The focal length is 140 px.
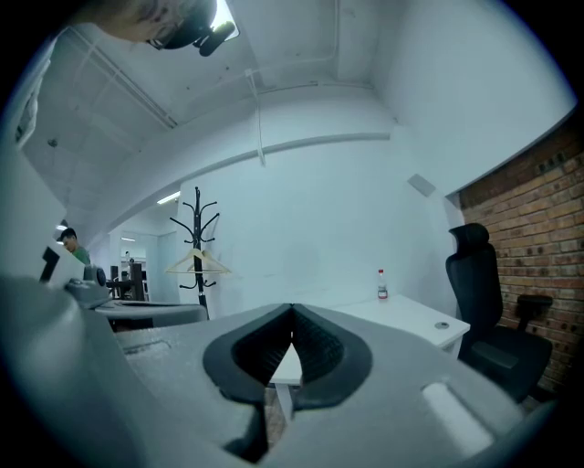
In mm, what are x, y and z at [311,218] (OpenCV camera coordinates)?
(154, -104, 1062)

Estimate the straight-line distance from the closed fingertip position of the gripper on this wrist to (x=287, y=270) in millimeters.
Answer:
946

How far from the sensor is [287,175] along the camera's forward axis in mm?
1160

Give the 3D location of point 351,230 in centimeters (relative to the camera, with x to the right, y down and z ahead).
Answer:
(45.6, -1.1, 99.9)

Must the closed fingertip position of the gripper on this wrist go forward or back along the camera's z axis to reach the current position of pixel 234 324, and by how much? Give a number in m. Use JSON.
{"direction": "back", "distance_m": 0.037}

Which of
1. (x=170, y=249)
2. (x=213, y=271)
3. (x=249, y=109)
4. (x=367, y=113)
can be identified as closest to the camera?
(x=213, y=271)

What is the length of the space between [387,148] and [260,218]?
1.400 m

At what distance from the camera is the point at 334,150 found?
114.2 centimetres

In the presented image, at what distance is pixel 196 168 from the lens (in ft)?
4.251

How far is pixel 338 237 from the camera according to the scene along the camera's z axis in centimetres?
100.7

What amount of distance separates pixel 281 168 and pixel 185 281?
57.29 inches

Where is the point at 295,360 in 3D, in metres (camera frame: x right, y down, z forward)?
(0.013, 0.519, 0.438)

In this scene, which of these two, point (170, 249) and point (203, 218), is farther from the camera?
point (170, 249)

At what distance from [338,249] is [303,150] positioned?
0.952m

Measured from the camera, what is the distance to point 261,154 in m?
1.203

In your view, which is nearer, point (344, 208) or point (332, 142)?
point (344, 208)

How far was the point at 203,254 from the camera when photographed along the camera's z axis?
949mm

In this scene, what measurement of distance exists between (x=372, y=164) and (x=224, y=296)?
1763 millimetres

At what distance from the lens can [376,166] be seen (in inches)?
41.61

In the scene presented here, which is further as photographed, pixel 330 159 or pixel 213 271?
pixel 330 159

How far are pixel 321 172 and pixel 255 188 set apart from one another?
605mm

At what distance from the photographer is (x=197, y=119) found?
4.999ft

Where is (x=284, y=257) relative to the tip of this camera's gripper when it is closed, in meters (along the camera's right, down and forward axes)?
(-0.052, 0.139, 0.937)

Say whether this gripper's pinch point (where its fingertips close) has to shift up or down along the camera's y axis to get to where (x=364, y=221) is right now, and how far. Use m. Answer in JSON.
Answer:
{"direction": "up", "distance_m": 0.135}

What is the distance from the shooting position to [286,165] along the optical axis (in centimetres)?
118.1

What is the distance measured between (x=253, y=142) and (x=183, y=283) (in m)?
1.607

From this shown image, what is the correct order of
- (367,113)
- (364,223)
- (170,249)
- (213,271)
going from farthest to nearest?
(170,249) → (367,113) → (364,223) → (213,271)
